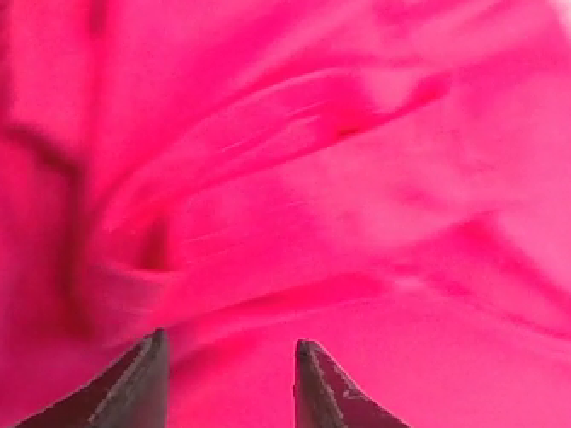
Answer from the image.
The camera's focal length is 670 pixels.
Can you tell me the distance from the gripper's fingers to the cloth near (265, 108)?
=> Around 77 mm
